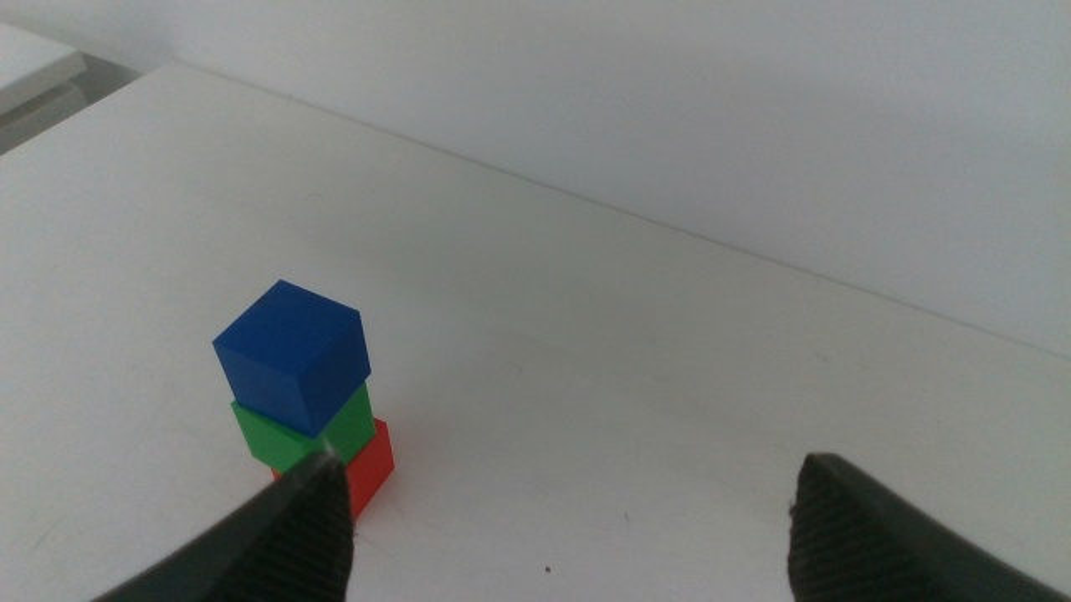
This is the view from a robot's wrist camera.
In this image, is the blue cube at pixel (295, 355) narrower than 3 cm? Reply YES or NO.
NO
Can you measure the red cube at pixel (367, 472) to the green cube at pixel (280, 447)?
6.4 cm
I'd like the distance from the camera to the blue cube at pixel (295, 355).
37.4 cm
